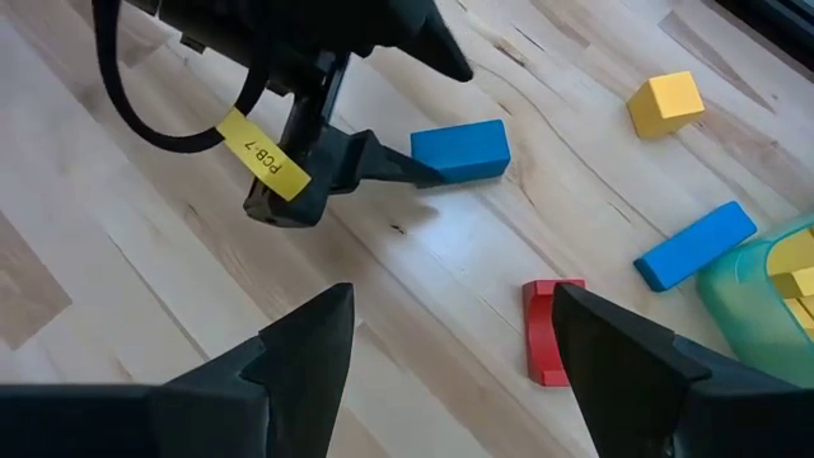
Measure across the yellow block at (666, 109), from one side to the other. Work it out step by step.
True span ≈ 3.8 cm
Opposite edges: (654, 78), (675, 130)
Span in the image = √((675 − 654)² + (130 − 78)²) = 56 px
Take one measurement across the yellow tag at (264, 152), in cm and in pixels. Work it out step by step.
True span ≈ 1.5 cm
Opposite edges: (249, 168), (274, 142)
Span in the image = √((274 − 249)² + (168 − 142)²) = 36 px
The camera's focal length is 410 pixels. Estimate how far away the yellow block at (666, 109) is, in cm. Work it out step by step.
Depth = focal length × true span ÷ span in the image = 410 × 3.8 ÷ 56 = 27.8 cm
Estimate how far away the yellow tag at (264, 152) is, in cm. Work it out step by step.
Depth = focal length × true span ÷ span in the image = 410 × 1.5 ÷ 36 = 17.1 cm
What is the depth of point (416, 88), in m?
0.30
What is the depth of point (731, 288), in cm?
24.1
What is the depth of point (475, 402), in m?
0.26
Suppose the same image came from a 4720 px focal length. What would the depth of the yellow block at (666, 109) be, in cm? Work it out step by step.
Depth = focal length × true span ÷ span in the image = 4720 × 3.8 ÷ 56 = 320.3 cm
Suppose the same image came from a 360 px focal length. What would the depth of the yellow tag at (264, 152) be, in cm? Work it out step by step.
Depth = focal length × true span ÷ span in the image = 360 × 1.5 ÷ 36 = 15.0 cm
